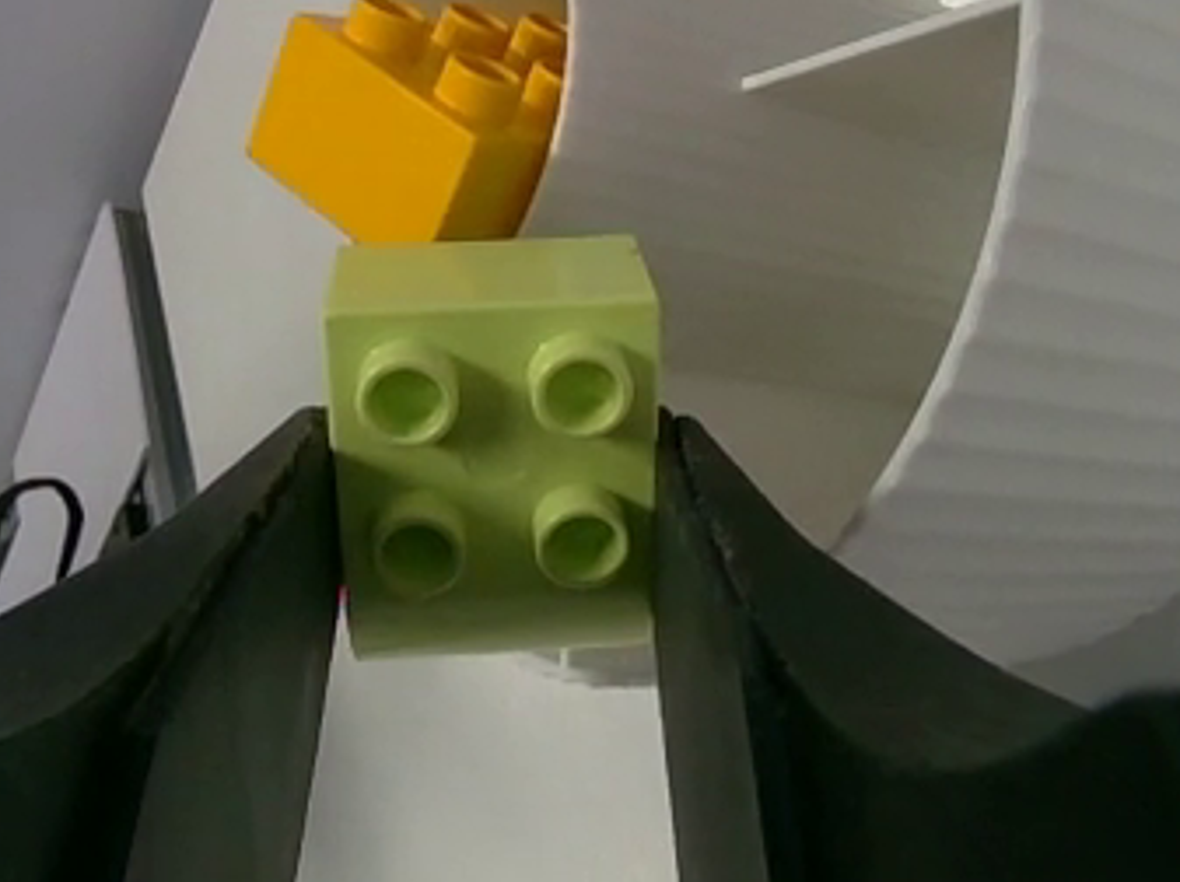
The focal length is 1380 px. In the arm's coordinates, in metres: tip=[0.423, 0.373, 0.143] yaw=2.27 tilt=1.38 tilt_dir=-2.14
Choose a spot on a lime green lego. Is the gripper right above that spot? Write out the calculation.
Lime green lego: pixel (495, 365)
Going straight down, the gripper lands at: (1164, 542)
Error right in the image ~ 0.019 m, ignoring height (the point only appears left of the landing spot because of the viewpoint)
Error up in the image ~ 0.002 m
Image right, in the arm's axes = (cos(yaw), sin(yaw)) = (cos(2.27), sin(2.27)) = (-0.644, 0.765)
Image up, in the arm's axes = (-sin(yaw), cos(yaw)) = (-0.765, -0.644)
Move = error right * image right + error up * image up = 0.019 * (-0.644, 0.765) + 0.002 * (-0.765, -0.644) = (-0.014, 0.013) m
Target = tip + move = (0.423, 0.373) + (-0.014, 0.013) = (0.409, 0.386) m
Distance to move = sqrt((-0.014)**2 + 0.013**2) = 0.019 m
Lined up (within 0.02 m)? 0.019 < 0.02, so yes
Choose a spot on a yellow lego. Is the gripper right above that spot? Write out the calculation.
Yellow lego: pixel (407, 127)
Going straight down, the gripper lands at: (1164, 542)
Error right in the image ~ 0.001 m
Error up in the image ~ 0.033 m
Image right, in the arm's axes = (cos(yaw), sin(yaw)) = (cos(2.27), sin(2.27)) = (-0.644, 0.765)
Image up, in the arm's axes = (-sin(yaw), cos(yaw)) = (-0.765, -0.644)
Move = error right * image right + error up * image up = 0.001 * (-0.644, 0.765) + 0.033 * (-0.765, -0.644) = (-0.026, -0.020) m
Target = tip + move = (0.423, 0.373) + (-0.026, -0.020) = (0.397, 0.353) m
Distance to move = sqrt((-0.026)**2 + (-0.020)**2) = 0.033 m
Lined up (within 0.02 m)? 0.033 >= 0.02, so no
